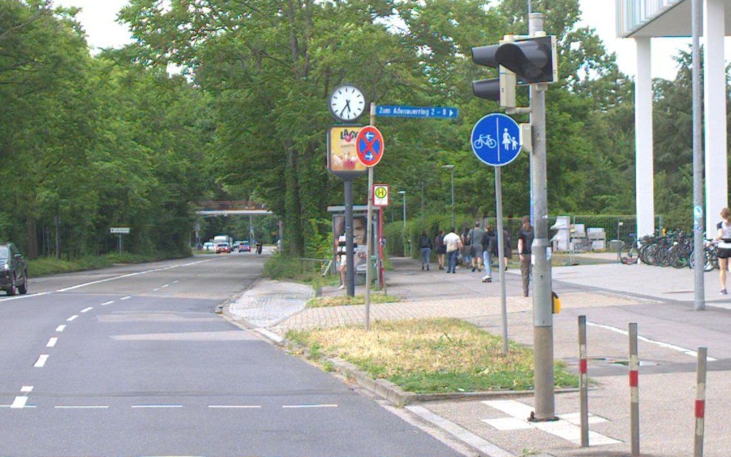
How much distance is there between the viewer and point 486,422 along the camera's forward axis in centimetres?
1898

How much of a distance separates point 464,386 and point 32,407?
4.12 metres

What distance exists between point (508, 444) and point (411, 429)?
4.87ft

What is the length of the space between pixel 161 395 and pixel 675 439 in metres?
7.39

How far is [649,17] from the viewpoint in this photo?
78035mm

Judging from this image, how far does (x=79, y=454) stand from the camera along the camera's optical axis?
54.5ft

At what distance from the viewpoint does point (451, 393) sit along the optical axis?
21.1 metres

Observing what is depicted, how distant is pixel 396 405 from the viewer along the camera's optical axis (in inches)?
842

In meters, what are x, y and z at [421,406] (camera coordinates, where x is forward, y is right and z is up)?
(20.84, 0.51, -1.62)

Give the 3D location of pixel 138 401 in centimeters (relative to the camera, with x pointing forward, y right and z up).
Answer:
(2187, -220, -166)

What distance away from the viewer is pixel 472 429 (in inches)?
728

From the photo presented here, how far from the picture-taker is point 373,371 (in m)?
25.0

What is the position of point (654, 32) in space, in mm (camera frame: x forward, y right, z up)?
(79932, 10113, 6794)

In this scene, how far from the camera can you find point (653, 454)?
14.5 metres

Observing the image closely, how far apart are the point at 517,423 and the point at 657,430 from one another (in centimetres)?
168

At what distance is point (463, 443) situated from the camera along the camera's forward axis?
17.6m
